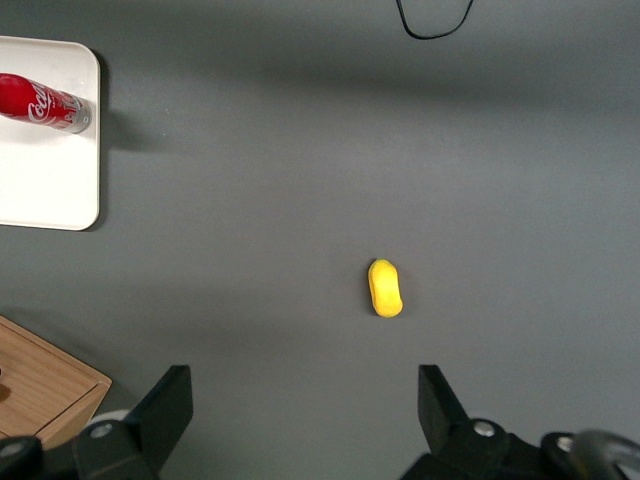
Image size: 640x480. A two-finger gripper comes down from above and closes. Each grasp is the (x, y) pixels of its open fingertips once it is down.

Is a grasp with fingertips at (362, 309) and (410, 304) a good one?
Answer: Yes

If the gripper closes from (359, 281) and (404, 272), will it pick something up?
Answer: Yes

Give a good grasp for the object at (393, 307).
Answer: [[363, 290], [403, 282]]

